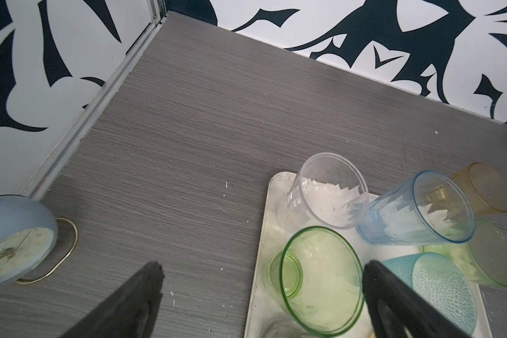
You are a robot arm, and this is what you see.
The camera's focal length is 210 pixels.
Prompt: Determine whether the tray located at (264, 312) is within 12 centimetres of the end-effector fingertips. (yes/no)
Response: no

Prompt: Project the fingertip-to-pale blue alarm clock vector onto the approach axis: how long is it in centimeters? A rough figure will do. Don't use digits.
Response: nine centimetres

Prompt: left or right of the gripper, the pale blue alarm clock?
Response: left

